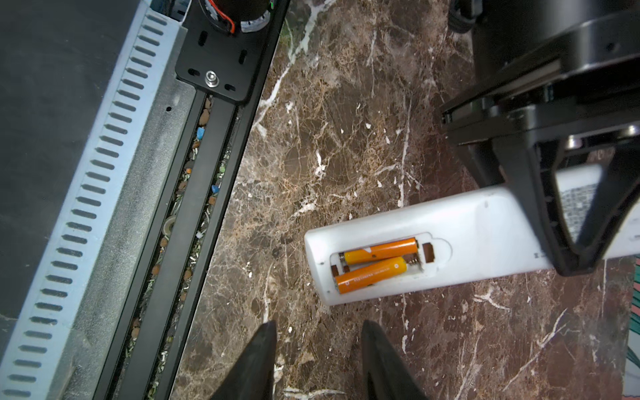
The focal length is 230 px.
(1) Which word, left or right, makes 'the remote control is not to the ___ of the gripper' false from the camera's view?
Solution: Right.
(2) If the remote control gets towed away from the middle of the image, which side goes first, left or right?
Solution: Right.
